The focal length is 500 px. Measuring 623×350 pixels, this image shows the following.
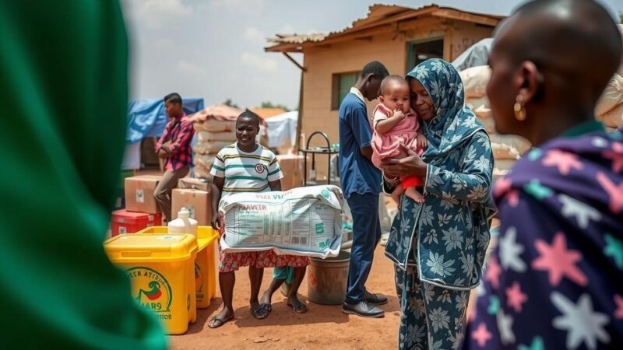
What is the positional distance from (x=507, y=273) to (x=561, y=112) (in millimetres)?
343

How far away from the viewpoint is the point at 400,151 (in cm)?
253

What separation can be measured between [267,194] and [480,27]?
23.9ft

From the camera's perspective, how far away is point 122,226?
20.0 feet

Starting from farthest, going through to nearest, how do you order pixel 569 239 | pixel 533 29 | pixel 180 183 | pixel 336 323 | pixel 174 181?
pixel 180 183 → pixel 174 181 → pixel 336 323 → pixel 533 29 → pixel 569 239

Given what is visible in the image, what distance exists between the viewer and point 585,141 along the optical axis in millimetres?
829

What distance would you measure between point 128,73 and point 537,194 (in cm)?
66

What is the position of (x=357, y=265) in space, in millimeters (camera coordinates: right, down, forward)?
(372, 742, 4062)

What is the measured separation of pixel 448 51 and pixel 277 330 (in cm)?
673

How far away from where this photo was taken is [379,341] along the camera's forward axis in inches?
143

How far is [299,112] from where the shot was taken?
43.0ft

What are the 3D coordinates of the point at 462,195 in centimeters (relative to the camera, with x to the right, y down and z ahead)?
(69, 9, 228)

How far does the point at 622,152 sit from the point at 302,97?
1223cm

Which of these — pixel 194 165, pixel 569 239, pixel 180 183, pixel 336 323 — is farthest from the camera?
pixel 194 165

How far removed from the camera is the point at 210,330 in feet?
12.6

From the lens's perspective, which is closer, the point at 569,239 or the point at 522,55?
the point at 569,239

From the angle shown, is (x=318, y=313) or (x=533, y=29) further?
(x=318, y=313)

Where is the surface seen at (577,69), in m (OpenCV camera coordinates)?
(0.50, -0.20, 0.93)

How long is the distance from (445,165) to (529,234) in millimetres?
1644

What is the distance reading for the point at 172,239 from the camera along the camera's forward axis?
366 cm

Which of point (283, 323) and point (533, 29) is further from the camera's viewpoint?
point (283, 323)

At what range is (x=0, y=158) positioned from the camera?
1.82 ft

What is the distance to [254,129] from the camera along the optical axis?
4035mm
